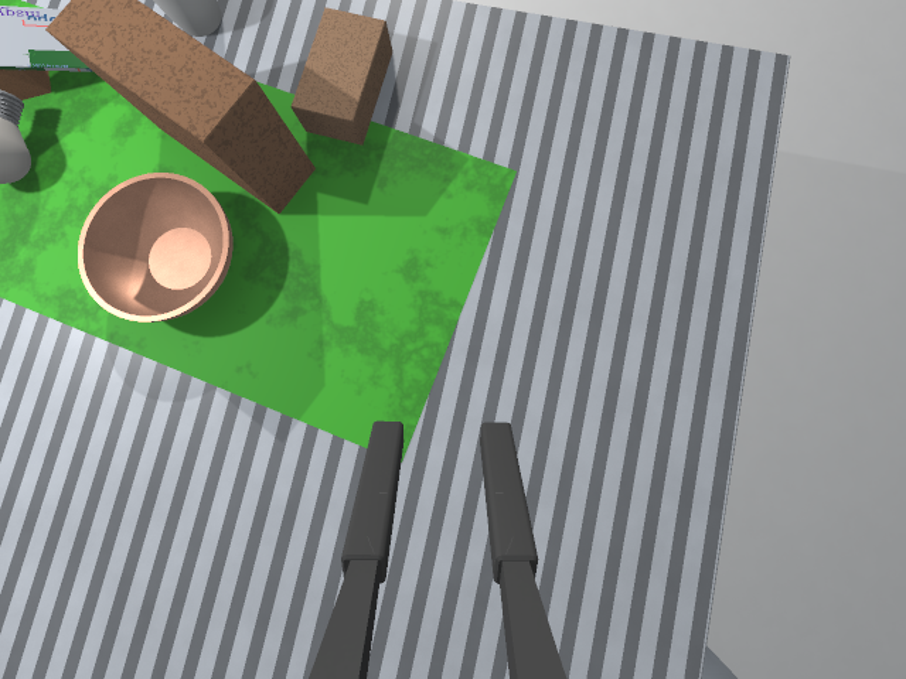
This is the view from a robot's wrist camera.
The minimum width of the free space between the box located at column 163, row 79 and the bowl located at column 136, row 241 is 2.2 cm.
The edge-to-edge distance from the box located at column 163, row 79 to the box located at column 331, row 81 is 2.5 cm.
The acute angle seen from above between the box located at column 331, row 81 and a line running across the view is 74°.
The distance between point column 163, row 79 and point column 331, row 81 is 13.7 cm.
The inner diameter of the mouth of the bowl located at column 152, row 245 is 12.5 cm.
